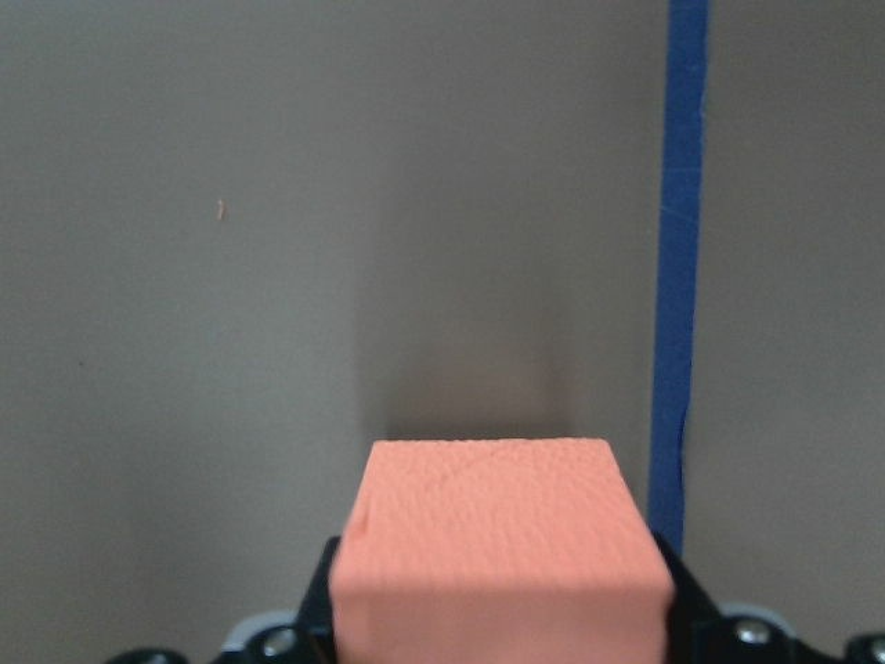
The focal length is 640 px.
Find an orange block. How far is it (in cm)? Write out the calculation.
Position in the image: (490, 552)
Edge pixels: (339, 551), (657, 551)
Size in pixels = 657 - 339 = 318 px
True size ~ 6.1 cm
Distance = focal length * true size / size in pixels = 640 * 6.1 / 318 = 12.3 cm
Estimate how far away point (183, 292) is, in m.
0.165
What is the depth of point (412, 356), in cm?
16.6
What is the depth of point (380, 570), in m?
0.115
